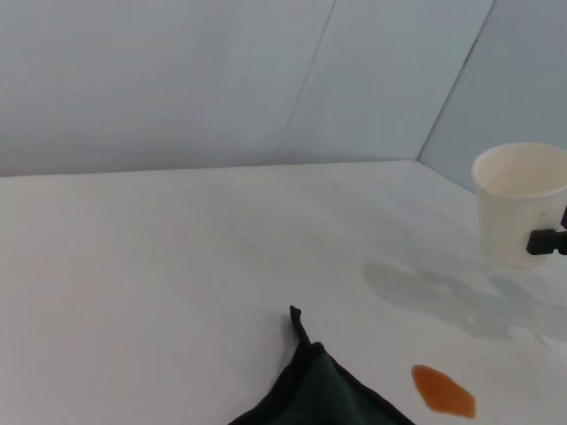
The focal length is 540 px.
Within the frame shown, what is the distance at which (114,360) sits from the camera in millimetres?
287

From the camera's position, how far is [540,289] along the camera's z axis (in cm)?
63.3

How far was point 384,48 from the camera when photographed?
2.330 feet

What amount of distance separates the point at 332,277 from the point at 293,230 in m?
0.071

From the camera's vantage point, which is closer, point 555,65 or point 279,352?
point 279,352

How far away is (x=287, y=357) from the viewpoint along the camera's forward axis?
34.4 cm

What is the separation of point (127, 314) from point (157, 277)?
47 millimetres

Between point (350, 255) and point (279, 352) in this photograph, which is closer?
point (279, 352)

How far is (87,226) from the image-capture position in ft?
1.260

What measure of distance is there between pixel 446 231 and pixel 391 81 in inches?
9.09

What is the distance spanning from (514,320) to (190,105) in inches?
14.92

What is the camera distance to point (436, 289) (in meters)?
0.522

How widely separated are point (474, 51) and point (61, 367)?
821mm

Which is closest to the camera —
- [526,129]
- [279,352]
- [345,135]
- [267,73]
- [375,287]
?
[279,352]

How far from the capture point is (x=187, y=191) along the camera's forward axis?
19.48 inches

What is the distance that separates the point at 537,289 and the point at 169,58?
0.479 metres

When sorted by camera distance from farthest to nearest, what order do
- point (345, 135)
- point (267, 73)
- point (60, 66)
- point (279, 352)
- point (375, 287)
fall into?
point (345, 135) → point (267, 73) → point (375, 287) → point (60, 66) → point (279, 352)

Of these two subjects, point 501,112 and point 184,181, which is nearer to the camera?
point 184,181

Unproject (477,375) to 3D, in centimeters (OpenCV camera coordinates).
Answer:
(15.1, 12.3, 41.4)

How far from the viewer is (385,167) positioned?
2.771ft

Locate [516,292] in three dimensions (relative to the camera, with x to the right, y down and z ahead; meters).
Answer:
(0.261, 0.085, 0.596)

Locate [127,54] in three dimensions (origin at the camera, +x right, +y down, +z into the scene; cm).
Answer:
(-12.6, -13.5, 45.6)

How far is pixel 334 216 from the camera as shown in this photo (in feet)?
1.912
